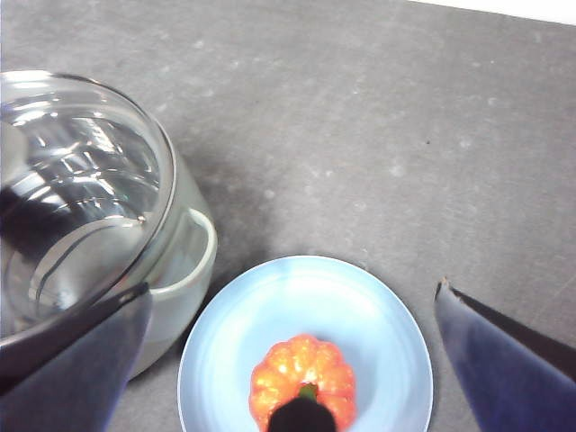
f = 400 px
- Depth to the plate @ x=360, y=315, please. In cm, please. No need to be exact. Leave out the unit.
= 36
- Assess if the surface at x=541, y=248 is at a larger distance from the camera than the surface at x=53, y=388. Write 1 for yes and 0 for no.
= 1
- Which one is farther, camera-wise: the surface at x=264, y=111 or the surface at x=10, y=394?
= surface at x=264, y=111
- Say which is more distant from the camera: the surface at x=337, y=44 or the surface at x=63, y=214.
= surface at x=337, y=44
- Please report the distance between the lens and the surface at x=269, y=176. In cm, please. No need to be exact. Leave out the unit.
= 46
